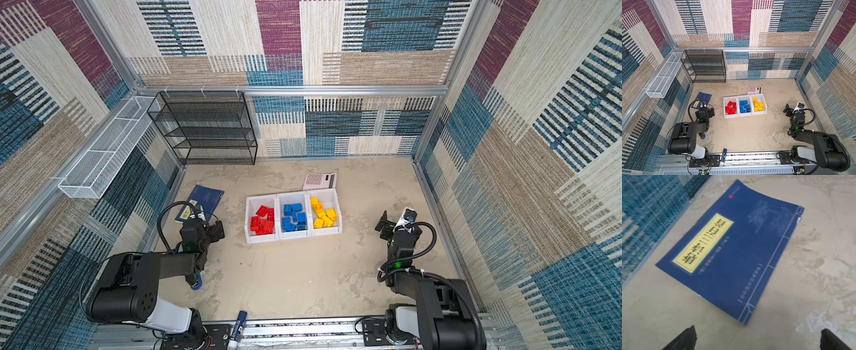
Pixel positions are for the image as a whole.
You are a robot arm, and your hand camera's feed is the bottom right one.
For the log: distance between the worktop seen at <840, 250> and the blue book seen at <732, 254>, in centimeters? Digits only. Answer: 14.8
Range to the blue book seen at <732, 254>, in centimeters? Digits only. Answer: 17.8
Farther one, the surface at <682, 285> or the surface at <847, 192>? Answer: surface at <847, 192>
